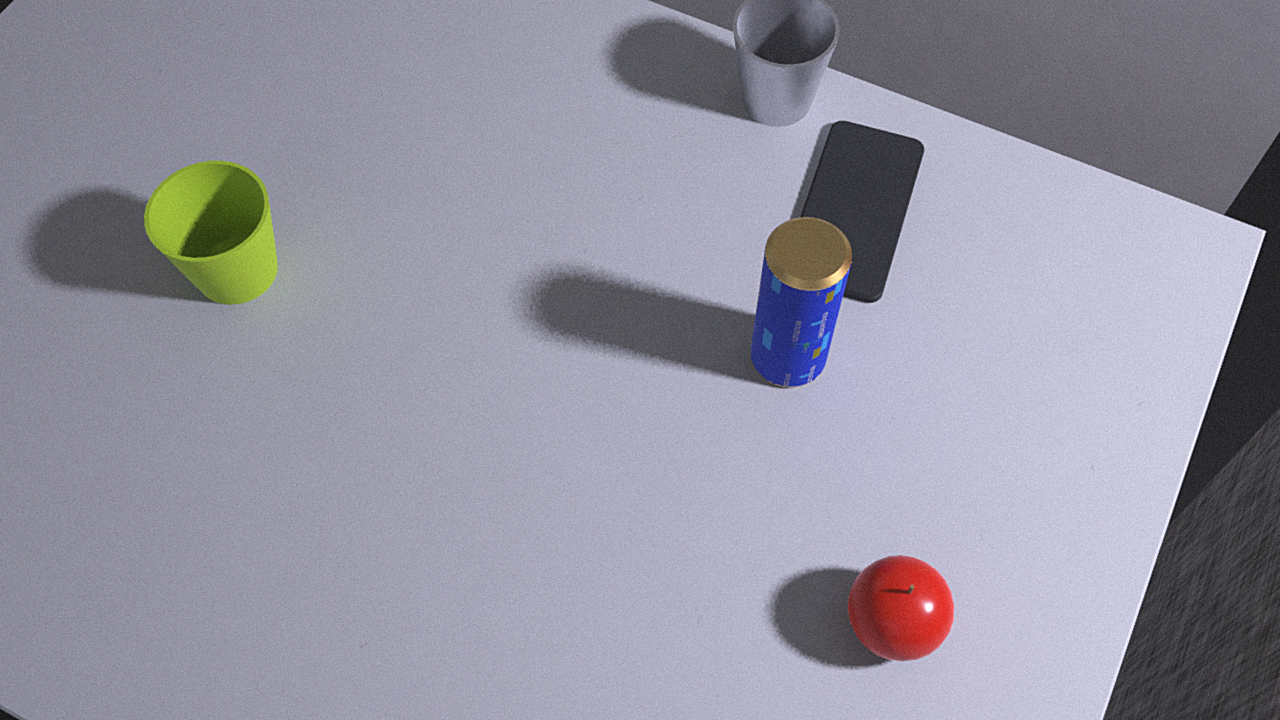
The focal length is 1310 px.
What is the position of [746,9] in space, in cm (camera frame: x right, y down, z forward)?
(7.9, -25.9, 96.5)

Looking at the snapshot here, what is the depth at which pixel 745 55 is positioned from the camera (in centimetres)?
94.3

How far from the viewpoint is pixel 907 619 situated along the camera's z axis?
0.762 metres

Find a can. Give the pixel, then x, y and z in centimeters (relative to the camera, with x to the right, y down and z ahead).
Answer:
[799,300], at (9.7, -3.6, 79.5)

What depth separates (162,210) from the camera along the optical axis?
2.937 ft

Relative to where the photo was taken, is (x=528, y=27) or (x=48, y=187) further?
(x=528, y=27)

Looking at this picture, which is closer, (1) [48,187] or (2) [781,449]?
(2) [781,449]

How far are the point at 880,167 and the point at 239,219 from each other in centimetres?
47.2

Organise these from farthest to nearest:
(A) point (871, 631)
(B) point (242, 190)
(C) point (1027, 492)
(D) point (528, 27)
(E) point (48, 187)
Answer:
(D) point (528, 27)
(E) point (48, 187)
(B) point (242, 190)
(C) point (1027, 492)
(A) point (871, 631)

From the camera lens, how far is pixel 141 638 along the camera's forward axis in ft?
2.672

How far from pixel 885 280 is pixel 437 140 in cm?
35.6

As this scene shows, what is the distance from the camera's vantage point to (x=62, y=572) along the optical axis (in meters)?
0.836

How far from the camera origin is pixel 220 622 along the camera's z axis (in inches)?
32.26

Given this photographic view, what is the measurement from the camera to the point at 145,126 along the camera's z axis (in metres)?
1.010

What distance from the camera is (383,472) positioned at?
0.868m

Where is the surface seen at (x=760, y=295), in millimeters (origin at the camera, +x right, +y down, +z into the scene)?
(77, -41, 831)

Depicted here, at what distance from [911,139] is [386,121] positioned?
40.3cm

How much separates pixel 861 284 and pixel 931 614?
261 millimetres
